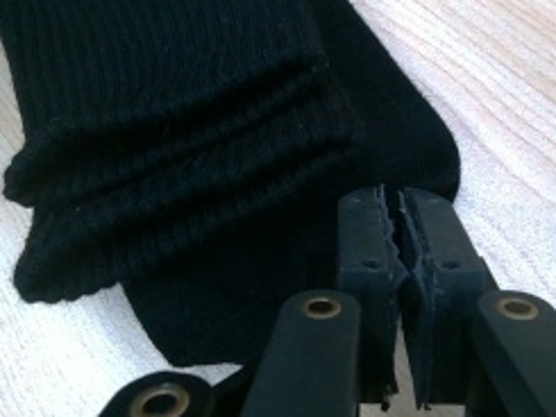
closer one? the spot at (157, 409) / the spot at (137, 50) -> The spot at (157, 409).
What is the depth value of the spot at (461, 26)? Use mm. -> 122 millimetres.
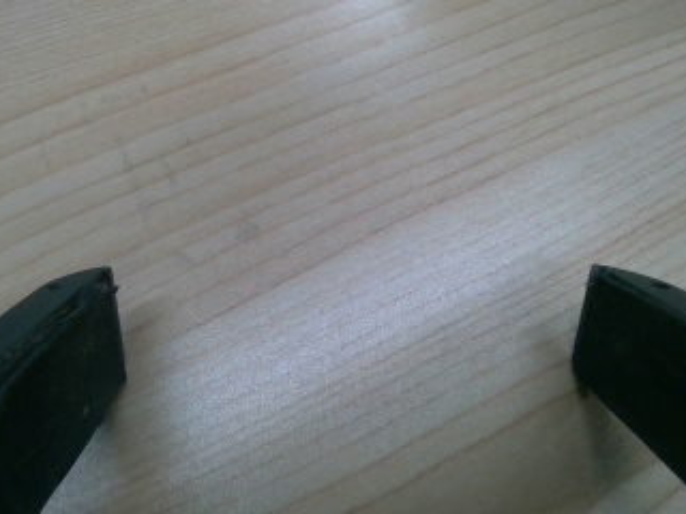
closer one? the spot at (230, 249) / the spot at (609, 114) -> The spot at (230, 249).
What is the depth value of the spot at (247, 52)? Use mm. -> 133 millimetres.
